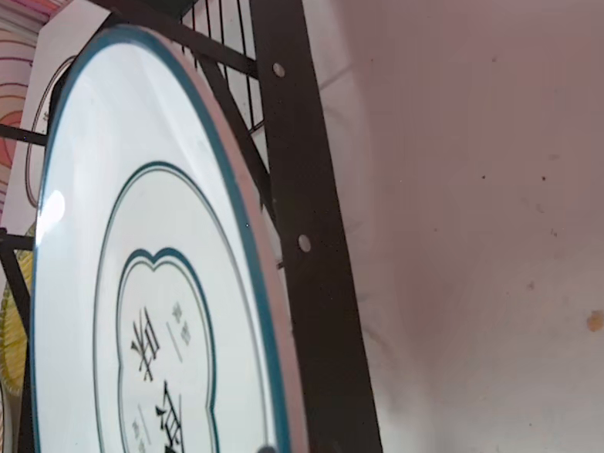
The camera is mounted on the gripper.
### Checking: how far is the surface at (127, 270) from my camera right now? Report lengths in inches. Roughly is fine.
The range from the camera to the surface at (127, 270) is 7 inches.

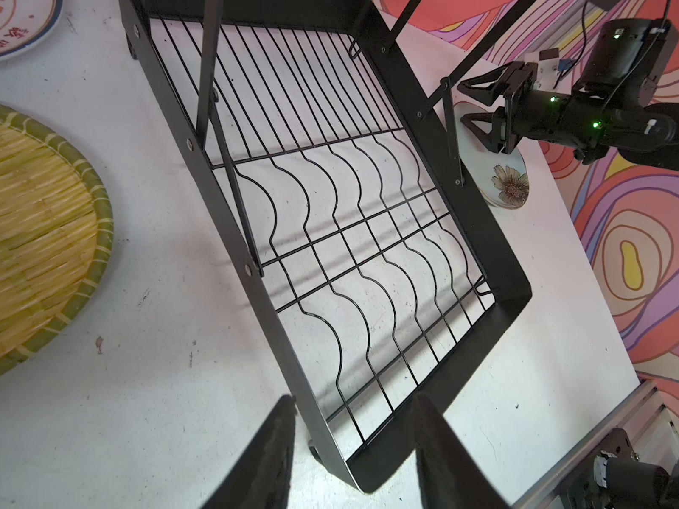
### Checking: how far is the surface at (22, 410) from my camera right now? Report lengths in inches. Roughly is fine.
The range from the camera to the surface at (22, 410) is 7 inches.

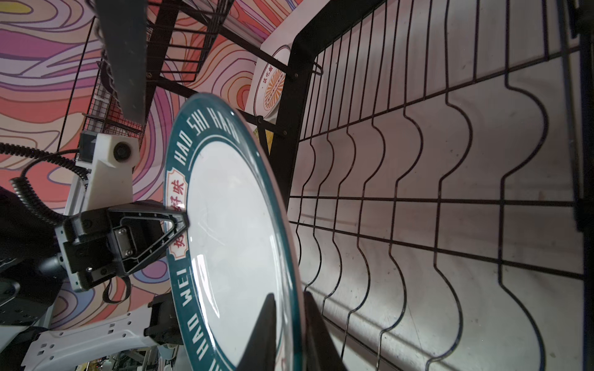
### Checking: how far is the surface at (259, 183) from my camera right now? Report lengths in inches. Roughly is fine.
The range from the camera to the surface at (259, 183) is 3 inches.

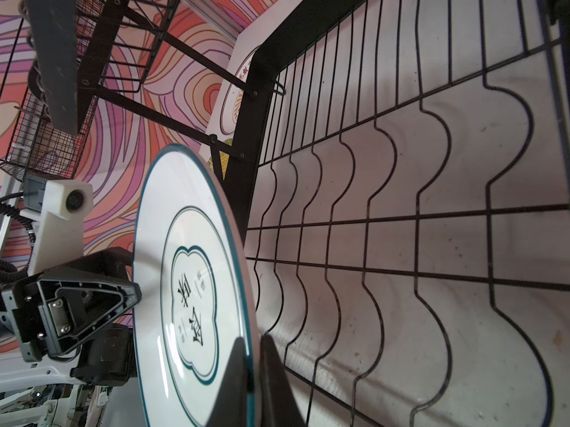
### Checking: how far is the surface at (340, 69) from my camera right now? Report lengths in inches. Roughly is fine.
The range from the camera to the surface at (340, 69) is 11 inches.

